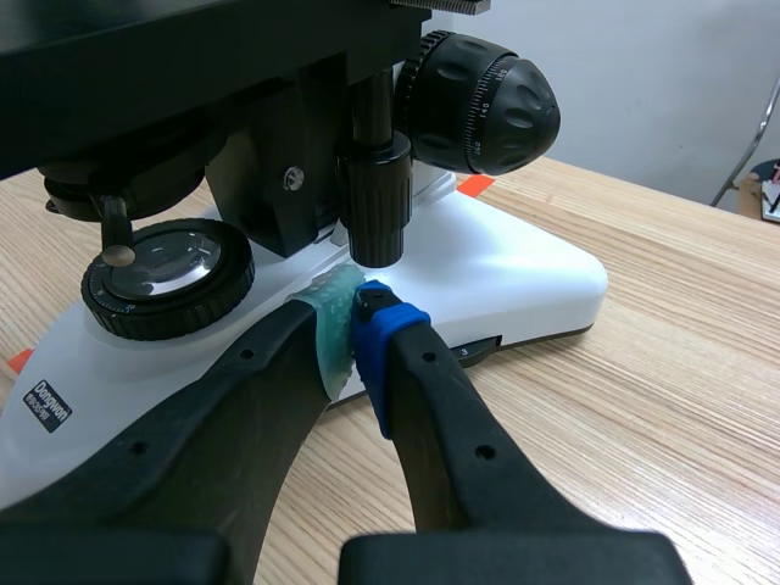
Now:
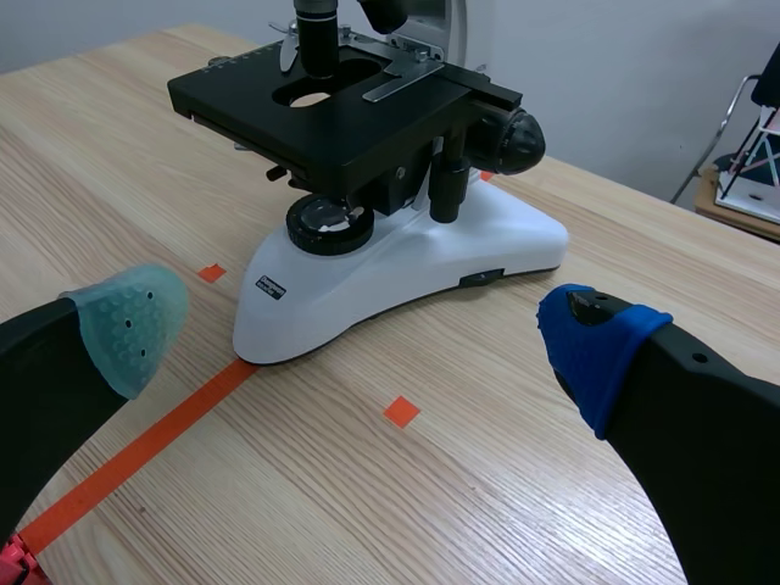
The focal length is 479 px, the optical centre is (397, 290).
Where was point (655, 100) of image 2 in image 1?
[675, 106]
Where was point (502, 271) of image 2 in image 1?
[499, 340]
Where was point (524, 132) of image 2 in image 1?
[518, 88]
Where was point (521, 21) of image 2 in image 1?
[516, 28]
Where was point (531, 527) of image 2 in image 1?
out of view
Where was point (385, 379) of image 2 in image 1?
[280, 567]
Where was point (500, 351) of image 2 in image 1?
hidden
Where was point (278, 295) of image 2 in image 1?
[55, 422]
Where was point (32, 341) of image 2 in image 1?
on the gripper
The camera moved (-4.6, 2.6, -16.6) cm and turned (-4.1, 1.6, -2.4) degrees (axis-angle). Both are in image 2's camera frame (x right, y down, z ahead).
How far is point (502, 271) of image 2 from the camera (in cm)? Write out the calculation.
Same point in image 1: (499, 340)
Lens distortion: small
Without the rotation = (499, 340) rotated by (4.1, -1.6, 2.4) degrees = (483, 309)
Disparity in y = 309 − 271 = 38 px
Pixels from centre = 309 − 290 = 19 px
Depth = (focal length × move down − pixels from centre × move ahead) ÷ disparity = (479 × 2.6 − 19 × (-16.6)) ÷ 38 = (1245.4 − (-315.4)) ÷ 38 = 1560.8 ÷ 38 = 41.1 cm
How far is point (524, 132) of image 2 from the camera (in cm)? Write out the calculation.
Same point in image 1: (518, 88)
Lens distortion: small
Without the rotation = (518, 88) rotated by (4.1, -1.6, 2.4) degrees = (517, 53)
Disparity in y = 53 − 132 = -79 px
Pixels from centre = 53 − 290 = -237 px
Depth = (focal length × move down − pixels from centre × move ahead) ÷ disparity = (479 × 2.6 − (-237) × (-16.6)) ÷ (-79) = (1245.4 − 3934.2) ÷ (-79) = -2688.8 ÷ (-79) = 34.0 cm
